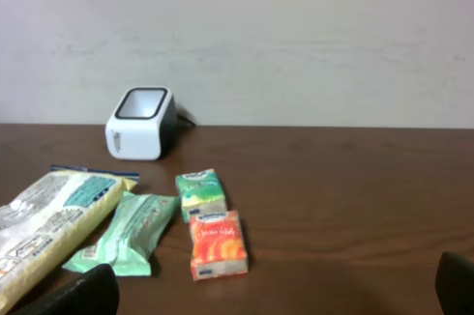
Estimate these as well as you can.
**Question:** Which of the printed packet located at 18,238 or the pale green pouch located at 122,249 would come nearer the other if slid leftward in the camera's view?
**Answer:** The pale green pouch

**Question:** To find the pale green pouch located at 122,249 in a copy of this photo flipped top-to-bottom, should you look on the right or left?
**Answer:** Left

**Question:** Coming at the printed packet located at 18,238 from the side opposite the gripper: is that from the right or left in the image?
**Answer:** Left

